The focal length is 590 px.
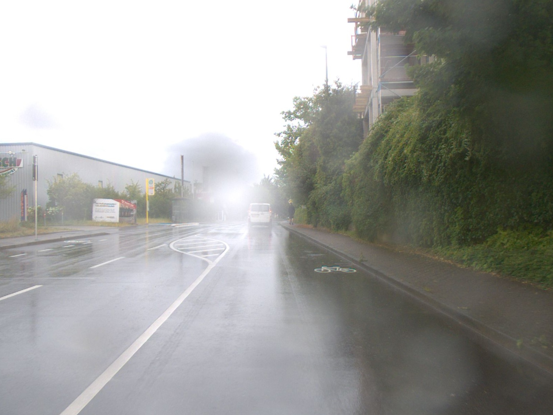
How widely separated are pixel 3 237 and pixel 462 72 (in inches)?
820

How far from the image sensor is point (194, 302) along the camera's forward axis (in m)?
9.25

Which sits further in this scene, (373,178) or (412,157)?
(373,178)

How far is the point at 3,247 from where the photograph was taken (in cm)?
2006

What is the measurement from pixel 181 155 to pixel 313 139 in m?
35.0

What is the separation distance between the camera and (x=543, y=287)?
9.24 meters

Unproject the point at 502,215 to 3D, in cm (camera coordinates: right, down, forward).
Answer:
(497, 16, 1281)

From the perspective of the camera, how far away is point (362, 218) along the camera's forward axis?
22318 millimetres

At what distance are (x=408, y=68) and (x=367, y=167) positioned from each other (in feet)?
32.1

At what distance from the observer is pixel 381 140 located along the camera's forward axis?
20244 millimetres

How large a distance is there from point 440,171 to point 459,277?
15.3ft

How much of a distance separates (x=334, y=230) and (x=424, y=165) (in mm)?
16028

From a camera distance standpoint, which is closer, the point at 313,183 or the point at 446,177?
the point at 446,177

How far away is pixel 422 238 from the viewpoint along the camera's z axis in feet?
56.1

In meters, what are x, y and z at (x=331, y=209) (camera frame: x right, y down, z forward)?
(2.86, 0.10, 30.69)

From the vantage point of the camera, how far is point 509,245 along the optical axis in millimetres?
12203

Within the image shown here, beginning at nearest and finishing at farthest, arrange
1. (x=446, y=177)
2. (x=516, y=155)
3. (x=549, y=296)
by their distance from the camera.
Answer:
(x=549, y=296), (x=516, y=155), (x=446, y=177)

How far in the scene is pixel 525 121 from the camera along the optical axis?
426 inches

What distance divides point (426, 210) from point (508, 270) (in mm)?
5701

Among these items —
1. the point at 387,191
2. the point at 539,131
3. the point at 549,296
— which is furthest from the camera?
the point at 387,191

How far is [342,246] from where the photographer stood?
65.0 ft

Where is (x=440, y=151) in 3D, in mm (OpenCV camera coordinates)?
(3920, -1273, 13958)

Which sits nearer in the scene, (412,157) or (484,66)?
(484,66)
